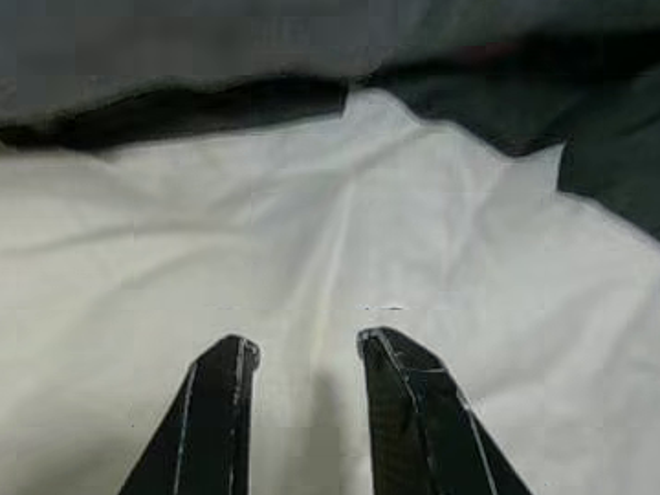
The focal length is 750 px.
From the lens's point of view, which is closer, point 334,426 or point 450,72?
point 334,426

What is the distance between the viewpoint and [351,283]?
0.579 feet

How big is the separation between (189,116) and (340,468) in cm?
9.7

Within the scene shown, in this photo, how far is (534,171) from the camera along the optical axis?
201mm

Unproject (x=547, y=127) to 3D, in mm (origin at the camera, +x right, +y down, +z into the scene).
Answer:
(58, -32, 208)

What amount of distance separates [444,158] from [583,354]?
0.059m

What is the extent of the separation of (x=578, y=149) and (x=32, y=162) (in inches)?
5.46

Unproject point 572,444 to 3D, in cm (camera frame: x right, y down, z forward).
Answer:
(5.6, 4.5, 17.7)

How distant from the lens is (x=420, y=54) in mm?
192

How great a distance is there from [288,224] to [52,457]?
7.5 centimetres

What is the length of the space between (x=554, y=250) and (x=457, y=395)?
0.109 m

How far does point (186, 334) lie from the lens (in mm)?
161

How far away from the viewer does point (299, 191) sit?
7.42 inches

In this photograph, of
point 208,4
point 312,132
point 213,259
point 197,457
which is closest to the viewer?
point 197,457

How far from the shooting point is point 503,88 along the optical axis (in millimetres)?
210

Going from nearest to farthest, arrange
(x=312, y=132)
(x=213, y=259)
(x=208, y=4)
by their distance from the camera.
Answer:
(x=208, y=4) < (x=213, y=259) < (x=312, y=132)

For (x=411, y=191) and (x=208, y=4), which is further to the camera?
(x=411, y=191)

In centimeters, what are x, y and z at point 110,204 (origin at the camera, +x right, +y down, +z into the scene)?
(-5.2, -1.0, 17.5)

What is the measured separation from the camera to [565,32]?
0.650ft

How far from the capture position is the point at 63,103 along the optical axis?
0.515ft

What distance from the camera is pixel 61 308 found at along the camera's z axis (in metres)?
0.159

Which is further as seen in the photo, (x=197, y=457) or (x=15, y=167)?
(x=15, y=167)
